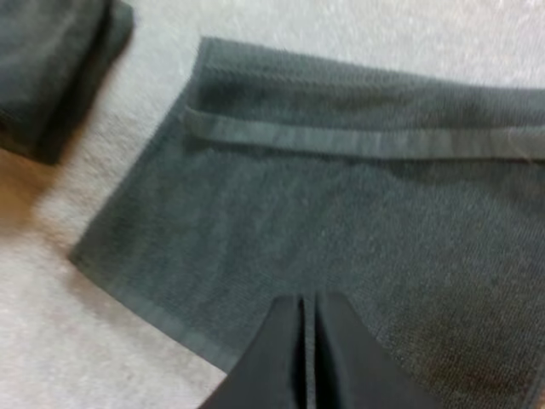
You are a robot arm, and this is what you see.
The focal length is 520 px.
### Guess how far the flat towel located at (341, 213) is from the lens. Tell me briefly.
32.6 cm from the camera.

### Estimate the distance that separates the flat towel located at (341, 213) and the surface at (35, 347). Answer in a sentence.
The distance is about 21.8 cm.

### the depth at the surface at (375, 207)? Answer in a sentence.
Its depth is about 32.2 cm.

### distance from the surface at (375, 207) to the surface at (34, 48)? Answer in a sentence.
It comes to 26.6 cm.

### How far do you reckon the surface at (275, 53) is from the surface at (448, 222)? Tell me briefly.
Approximately 18.0 cm.

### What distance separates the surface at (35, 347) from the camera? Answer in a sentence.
The depth is 34.3 cm.

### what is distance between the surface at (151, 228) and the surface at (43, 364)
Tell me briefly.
Looks like 10.9 cm.

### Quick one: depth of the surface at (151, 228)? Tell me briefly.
Around 35.5 cm.

